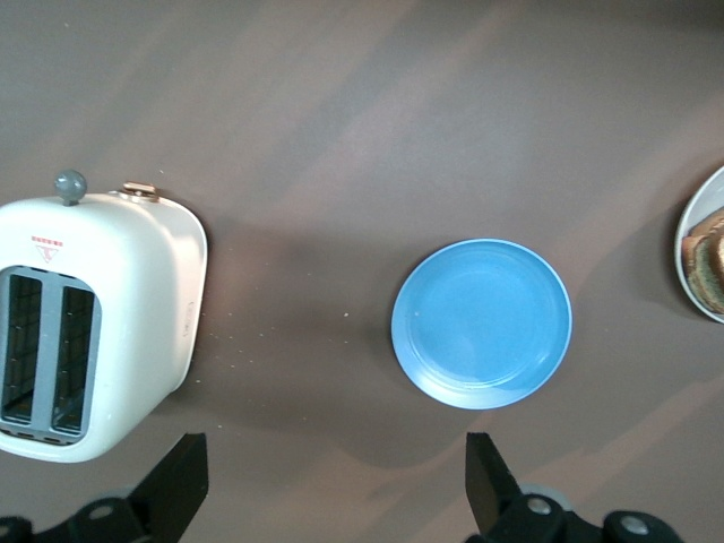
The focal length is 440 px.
Prompt: How wide is the blue plate from the gripper's point of view? I need it in centimetres. Digits only.
Response: 20.3

Prompt: I'd like to know the distance between the blue plate @ column 481, row 324 and the white toaster @ column 95, row 321. I need it in centimetres. Digits only.
Response: 38.6

Prompt: How far from the camera would you say the white toaster is? I need it in centimetres. Digits only.
Response: 34.5

Prompt: Give me the range from the camera to the blue plate. I need it in centimetres. Digits only.
Response: 50.9

